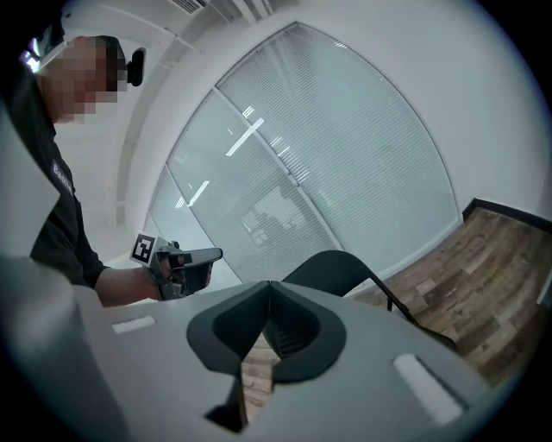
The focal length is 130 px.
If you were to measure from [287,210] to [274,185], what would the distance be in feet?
0.737

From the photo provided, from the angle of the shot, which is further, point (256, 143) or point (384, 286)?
point (256, 143)

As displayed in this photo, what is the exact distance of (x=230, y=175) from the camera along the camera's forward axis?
1.126 metres

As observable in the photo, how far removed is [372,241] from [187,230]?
80.90 inches

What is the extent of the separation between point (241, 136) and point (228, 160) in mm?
238

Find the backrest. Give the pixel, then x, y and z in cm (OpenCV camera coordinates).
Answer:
(335, 269), at (23.5, 19.3, 44.9)

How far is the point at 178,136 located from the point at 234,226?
4.352 ft

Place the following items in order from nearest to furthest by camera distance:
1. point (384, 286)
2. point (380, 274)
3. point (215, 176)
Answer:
point (384, 286) < point (380, 274) < point (215, 176)

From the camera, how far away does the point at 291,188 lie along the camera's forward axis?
0.979 m

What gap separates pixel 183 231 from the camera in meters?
1.615

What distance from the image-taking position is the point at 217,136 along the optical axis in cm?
107.0

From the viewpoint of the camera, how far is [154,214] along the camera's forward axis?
6.029 feet

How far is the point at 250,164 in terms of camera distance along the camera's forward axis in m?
1.035

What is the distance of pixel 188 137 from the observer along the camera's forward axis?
1.190 m

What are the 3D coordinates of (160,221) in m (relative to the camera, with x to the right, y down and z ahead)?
(-1.915, 0.042, 1.801)

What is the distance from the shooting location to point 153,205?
1.789 meters

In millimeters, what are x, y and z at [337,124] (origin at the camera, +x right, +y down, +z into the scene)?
(446, -660, 743)

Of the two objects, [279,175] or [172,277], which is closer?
[172,277]
